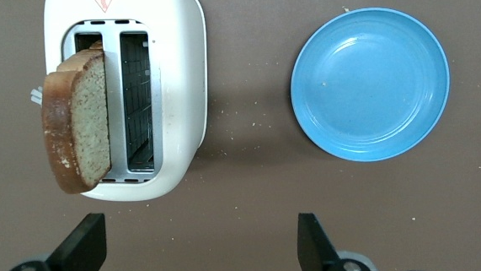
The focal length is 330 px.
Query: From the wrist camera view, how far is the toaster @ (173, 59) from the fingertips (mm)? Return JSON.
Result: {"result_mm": 161}
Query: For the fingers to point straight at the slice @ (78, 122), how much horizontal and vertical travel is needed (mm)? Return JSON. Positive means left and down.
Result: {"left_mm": 96, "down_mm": -37}
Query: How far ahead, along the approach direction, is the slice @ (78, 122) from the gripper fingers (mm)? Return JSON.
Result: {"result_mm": 77}
